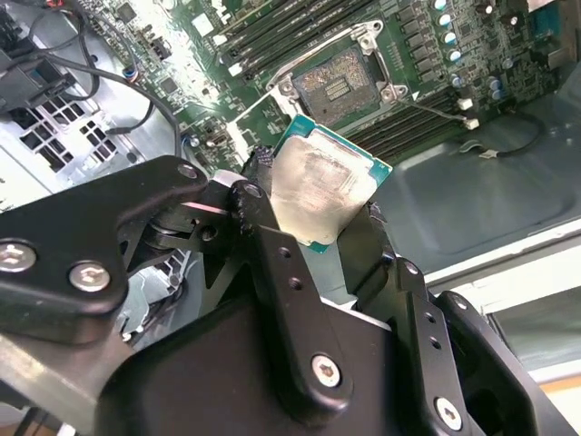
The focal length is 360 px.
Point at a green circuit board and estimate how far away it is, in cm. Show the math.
Location: (212, 56)
Edge pixels: (142, 85), (556, 85)
Span in the image = 556 - 142 = 414 px
Actual span ≈ 34.5 cm
Depth = focal length × actual span / span in the image = 360 × 34.5 / 414 = 30.0 cm
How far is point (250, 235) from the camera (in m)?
0.091
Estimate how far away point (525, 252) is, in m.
0.208
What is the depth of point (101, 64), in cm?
30.3
